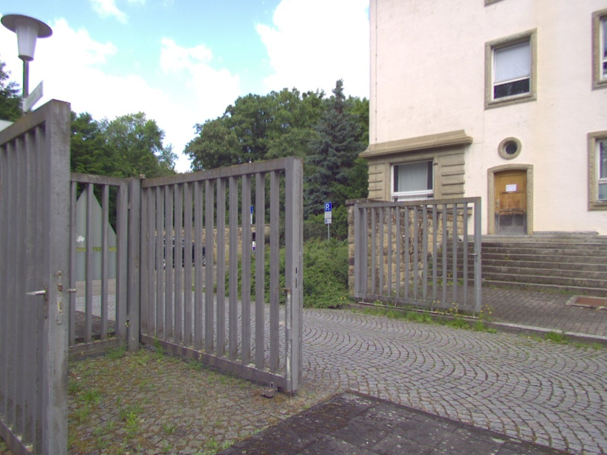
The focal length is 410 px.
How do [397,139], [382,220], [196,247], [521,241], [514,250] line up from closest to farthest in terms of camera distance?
[196,247]
[382,220]
[514,250]
[521,241]
[397,139]

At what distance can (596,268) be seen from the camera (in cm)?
1028

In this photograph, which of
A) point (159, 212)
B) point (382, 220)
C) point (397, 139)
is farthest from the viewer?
point (397, 139)

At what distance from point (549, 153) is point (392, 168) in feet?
17.6

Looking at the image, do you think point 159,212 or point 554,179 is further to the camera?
point 554,179

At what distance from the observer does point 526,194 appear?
13.8 meters

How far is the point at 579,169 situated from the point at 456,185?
3.59 m

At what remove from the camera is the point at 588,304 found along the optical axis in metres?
8.63

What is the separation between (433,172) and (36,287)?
1431 centimetres

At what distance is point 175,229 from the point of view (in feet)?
16.0

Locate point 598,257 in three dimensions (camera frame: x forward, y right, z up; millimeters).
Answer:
(10524, 7195, -707)

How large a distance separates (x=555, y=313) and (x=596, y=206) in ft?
20.4

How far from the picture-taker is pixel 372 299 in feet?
30.1

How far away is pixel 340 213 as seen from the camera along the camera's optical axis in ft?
71.9

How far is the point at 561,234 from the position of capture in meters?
13.1

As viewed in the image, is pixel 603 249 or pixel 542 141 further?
pixel 542 141

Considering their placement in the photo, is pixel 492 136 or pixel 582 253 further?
pixel 492 136

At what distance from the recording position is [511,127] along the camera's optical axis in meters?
14.0

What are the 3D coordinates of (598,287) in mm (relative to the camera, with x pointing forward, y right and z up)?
(9743, 6677, -1329)

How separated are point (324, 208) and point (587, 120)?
13.8 m

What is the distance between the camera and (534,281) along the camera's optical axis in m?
10.6

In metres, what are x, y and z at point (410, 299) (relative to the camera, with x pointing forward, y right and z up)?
(8.65, 2.20, -1.46)

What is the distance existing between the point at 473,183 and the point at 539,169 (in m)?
1.99
